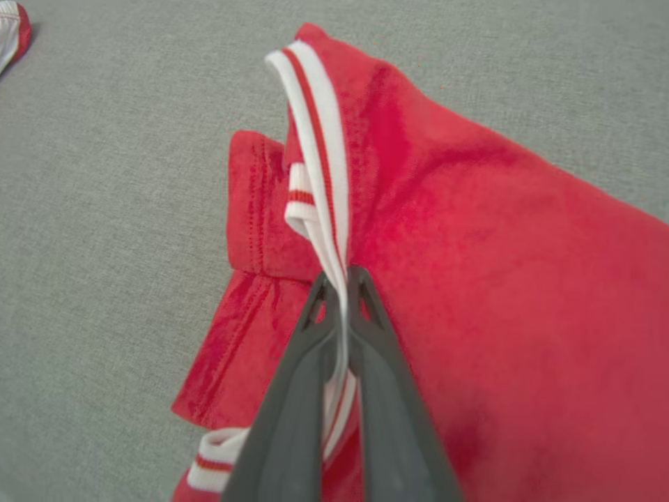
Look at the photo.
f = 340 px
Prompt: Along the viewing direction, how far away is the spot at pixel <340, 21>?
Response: approx. 10.0 inches

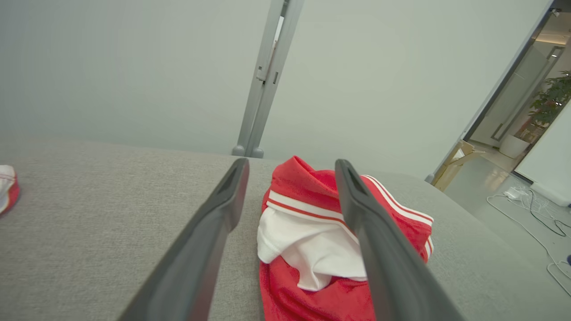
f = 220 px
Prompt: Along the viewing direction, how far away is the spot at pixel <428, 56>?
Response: approx. 30.0 inches

